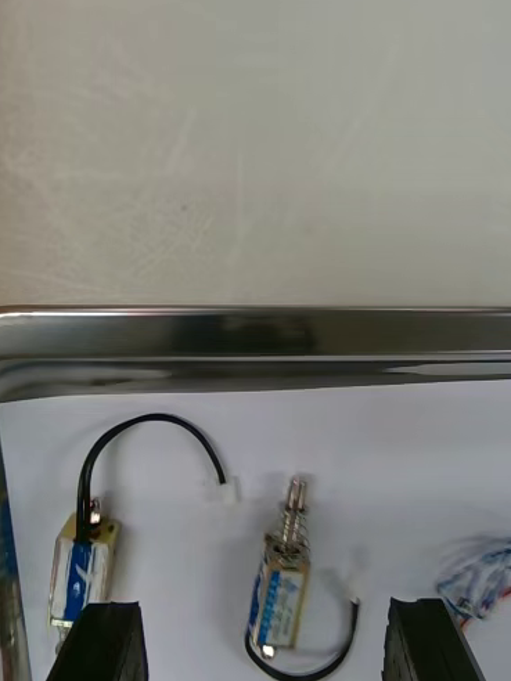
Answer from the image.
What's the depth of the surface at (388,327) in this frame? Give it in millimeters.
134 millimeters
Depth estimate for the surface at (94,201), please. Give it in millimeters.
152 millimeters
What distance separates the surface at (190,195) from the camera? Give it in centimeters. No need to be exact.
15 centimeters
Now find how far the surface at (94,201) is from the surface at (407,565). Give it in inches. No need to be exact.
6 inches
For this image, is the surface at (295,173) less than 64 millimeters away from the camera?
no
